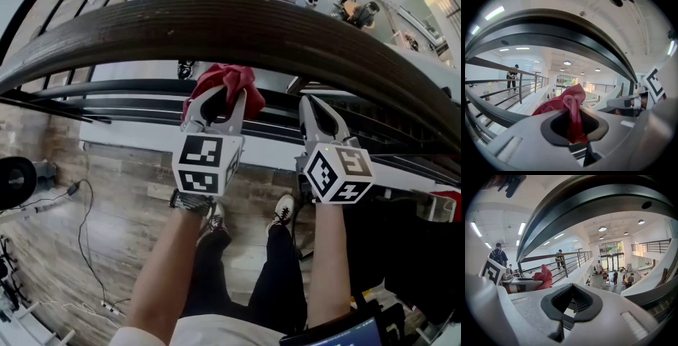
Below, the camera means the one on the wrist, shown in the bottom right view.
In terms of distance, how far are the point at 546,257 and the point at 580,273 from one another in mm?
1559

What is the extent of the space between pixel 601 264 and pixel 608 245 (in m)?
2.641

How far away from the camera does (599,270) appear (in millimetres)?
6228

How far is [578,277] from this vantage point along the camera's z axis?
1.843m

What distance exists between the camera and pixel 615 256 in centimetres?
550.3

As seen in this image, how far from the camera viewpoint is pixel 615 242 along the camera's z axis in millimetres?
5271

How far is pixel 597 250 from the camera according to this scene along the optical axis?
632.7cm

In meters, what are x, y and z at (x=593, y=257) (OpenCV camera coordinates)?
(2.667, -0.161, 6.367)

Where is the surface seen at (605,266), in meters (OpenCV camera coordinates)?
(4.481, 1.140, 6.241)

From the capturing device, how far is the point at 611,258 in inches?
227.87

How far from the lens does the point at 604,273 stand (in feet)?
13.890

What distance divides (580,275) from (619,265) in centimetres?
682.3

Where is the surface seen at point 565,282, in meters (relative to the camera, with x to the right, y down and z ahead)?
(-0.213, 0.705, 1.363)

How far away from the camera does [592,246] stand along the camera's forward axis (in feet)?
21.486

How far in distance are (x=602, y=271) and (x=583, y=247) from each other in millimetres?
4575

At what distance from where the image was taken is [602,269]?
20.566 ft
